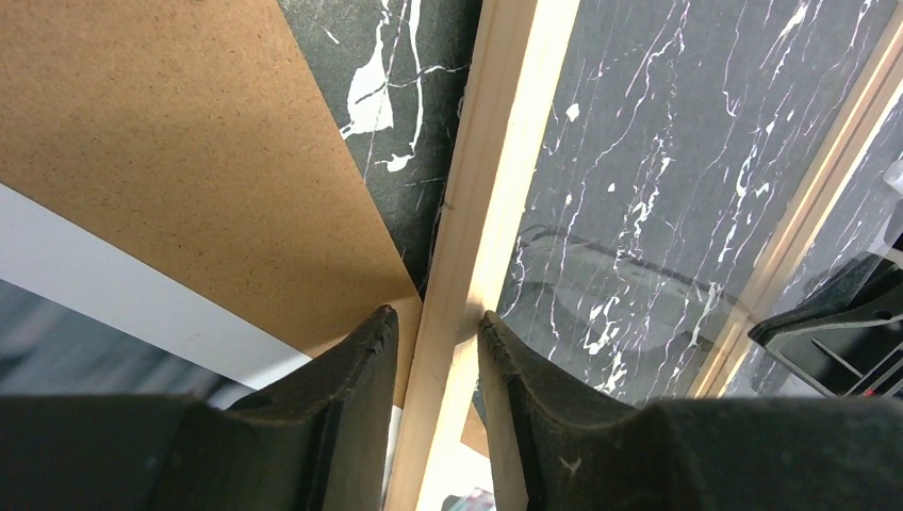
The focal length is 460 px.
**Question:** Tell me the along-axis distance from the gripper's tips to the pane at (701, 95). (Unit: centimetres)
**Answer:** 10.6 centimetres

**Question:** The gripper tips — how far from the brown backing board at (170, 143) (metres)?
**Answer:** 0.088 metres

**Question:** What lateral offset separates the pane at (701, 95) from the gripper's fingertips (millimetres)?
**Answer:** Right: 118 millimetres

